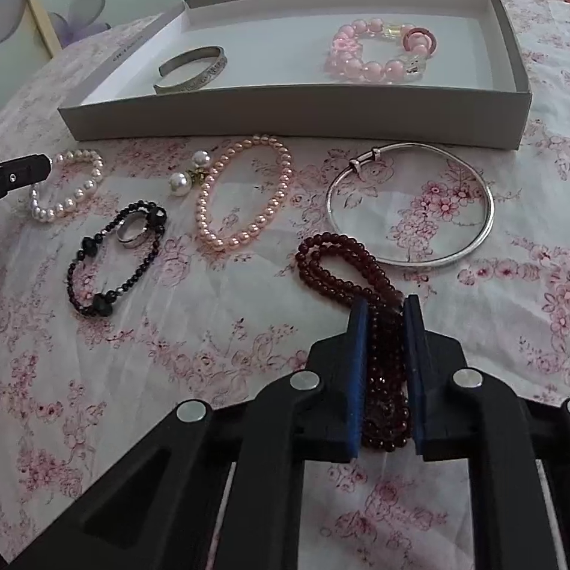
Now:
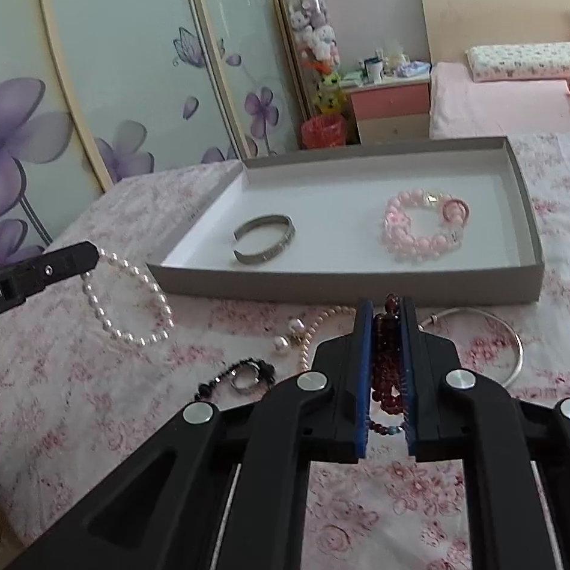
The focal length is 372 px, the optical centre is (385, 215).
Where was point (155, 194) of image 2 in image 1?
[94, 50]
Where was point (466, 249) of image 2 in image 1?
[427, 80]
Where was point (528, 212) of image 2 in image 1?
[511, 46]
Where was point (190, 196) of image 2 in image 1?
[127, 45]
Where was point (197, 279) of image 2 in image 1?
[106, 115]
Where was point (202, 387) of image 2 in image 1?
[85, 242]
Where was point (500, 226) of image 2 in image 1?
[473, 65]
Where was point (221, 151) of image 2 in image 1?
hidden
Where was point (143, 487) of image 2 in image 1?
on the gripper
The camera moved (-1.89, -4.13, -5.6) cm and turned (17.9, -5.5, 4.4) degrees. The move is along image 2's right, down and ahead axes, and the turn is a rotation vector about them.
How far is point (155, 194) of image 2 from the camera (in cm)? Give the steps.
Same point in image 1: (94, 50)
Lens distortion: too large to triangulate
Estimated depth ≈ 51.4 cm
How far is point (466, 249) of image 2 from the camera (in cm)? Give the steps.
Same point in image 1: (427, 80)
Lens distortion: too large to triangulate
Estimated depth ≈ 28.8 cm
